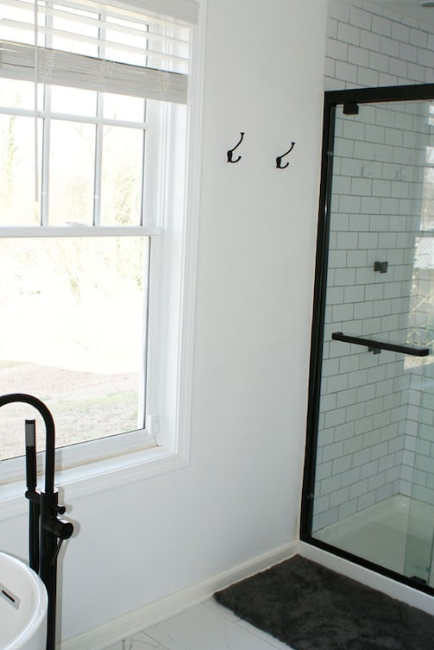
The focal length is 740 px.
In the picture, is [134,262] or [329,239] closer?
[134,262]

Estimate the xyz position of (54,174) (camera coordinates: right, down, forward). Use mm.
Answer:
(-559, -517, 2529)

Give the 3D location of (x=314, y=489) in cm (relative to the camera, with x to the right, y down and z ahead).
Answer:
(47, 80, 363)

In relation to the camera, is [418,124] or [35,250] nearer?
[35,250]

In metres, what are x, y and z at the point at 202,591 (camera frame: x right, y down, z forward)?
(-0.06, 1.14, 3.19)

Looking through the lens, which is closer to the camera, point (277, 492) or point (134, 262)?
point (134, 262)

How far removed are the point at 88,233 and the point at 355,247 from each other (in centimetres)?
135

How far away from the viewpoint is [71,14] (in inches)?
92.8

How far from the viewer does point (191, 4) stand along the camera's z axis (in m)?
2.70

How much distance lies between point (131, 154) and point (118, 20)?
1.56 feet

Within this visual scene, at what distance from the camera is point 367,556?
11.3ft

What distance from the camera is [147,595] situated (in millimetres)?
2982

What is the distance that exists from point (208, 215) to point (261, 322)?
1.90ft

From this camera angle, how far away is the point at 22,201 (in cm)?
246

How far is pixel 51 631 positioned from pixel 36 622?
20.6 inches

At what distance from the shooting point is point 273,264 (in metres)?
3.27

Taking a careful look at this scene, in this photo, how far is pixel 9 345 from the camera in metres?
2.55

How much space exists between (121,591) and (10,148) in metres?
1.70

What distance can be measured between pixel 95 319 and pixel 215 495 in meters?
0.97

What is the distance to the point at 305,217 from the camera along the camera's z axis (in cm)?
339

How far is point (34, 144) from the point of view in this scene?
92.1 inches
